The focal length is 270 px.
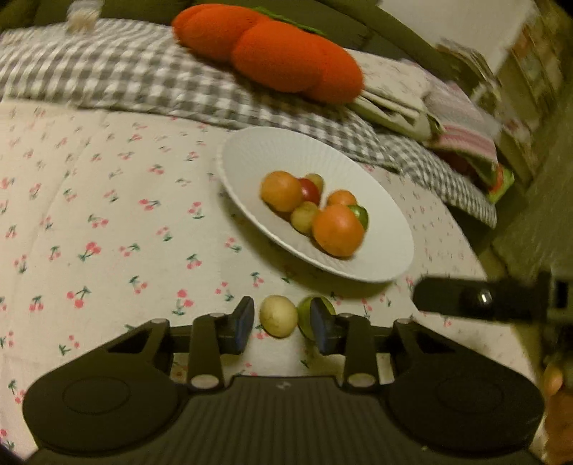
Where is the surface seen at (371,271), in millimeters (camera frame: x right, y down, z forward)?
(70, 24, 203)

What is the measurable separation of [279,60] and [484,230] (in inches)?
35.25

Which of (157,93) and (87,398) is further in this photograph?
(157,93)

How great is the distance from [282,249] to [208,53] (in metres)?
0.307

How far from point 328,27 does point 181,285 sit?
895 millimetres

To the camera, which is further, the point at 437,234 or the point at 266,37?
the point at 437,234

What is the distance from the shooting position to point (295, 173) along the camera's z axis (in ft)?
0.965

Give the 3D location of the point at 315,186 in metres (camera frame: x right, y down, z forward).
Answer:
(0.031, -0.053, 0.253)

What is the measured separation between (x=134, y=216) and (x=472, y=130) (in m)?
0.827

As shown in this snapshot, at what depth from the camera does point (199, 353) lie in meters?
0.075

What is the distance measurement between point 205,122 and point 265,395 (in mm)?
327

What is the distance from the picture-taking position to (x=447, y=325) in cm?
25.1

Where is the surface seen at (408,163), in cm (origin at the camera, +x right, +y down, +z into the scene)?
(26.5, -16.3, 50.5)

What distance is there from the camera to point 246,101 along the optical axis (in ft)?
1.074

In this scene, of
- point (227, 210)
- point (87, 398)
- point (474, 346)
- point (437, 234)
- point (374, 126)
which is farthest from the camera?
point (374, 126)

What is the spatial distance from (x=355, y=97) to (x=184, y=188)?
33.4 cm

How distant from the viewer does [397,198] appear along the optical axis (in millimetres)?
413

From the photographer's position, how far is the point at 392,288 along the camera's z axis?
25.2cm

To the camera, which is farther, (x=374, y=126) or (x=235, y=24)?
(x=374, y=126)

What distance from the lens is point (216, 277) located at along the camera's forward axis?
179mm

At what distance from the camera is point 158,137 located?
10.20 inches

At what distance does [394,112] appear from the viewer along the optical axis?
0.552m

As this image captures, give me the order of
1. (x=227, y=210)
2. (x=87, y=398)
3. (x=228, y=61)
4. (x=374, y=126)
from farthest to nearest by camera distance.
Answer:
(x=374, y=126), (x=228, y=61), (x=227, y=210), (x=87, y=398)
